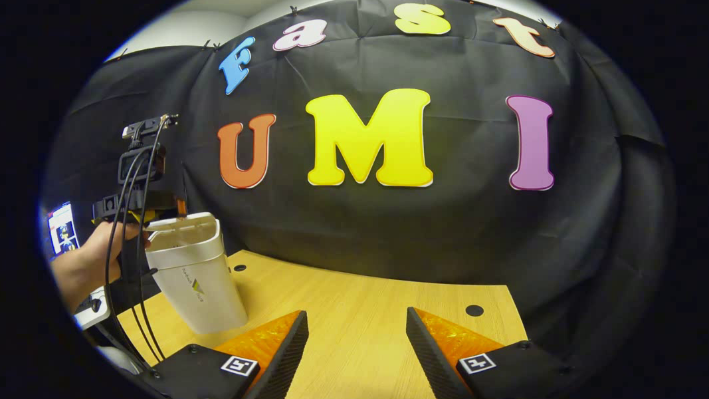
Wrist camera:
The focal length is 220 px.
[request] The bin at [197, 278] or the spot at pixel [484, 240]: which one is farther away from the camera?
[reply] the spot at pixel [484, 240]
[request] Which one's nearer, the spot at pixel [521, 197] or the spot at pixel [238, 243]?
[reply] the spot at pixel [521, 197]
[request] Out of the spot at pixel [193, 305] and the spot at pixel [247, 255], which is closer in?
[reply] the spot at pixel [193, 305]
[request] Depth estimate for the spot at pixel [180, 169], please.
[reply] 74.0cm
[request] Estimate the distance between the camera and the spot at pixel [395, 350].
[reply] 34.6cm
